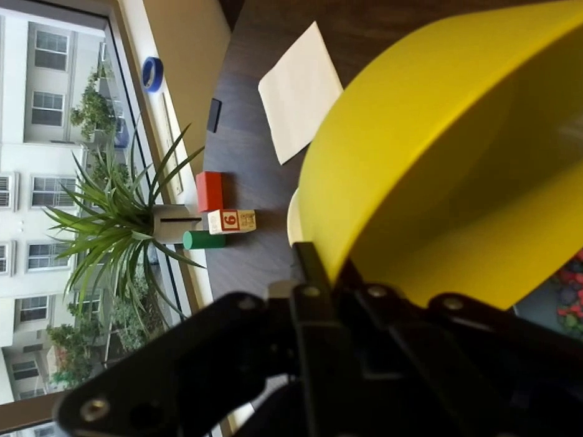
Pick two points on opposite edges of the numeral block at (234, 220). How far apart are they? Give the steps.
Actual span ~ 6.6 cm
Opposite edges: (208, 222), (254, 219)
Apparent span = sqrt((254 - 208)**2 + (222 - 219)**2) = 46 px
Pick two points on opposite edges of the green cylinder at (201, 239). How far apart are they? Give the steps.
Actual span ~ 6.3 cm
Opposite edges: (183, 240), (224, 238)
Apparent span = sqrt((224 - 183)**2 + (240 - 238)**2) = 41 px
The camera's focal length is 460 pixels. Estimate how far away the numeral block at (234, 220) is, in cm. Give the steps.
Distance = focal length * actual span / apparent span = 460 * 6.6 / 46 = 66.0 cm
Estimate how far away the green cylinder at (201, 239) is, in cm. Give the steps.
Distance = focal length * actual span / apparent span = 460 * 6.3 / 41 = 70.7 cm
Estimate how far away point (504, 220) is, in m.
0.225
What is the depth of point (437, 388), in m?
0.084
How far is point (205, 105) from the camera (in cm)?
129.0
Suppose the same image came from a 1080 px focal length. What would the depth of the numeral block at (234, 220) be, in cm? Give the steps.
Distance = focal length * actual span / apparent span = 1080 * 6.6 / 46 = 155.0 cm
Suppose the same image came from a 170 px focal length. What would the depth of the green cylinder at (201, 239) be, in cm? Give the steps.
Distance = focal length * actual span / apparent span = 170 * 6.3 / 41 = 26.1 cm
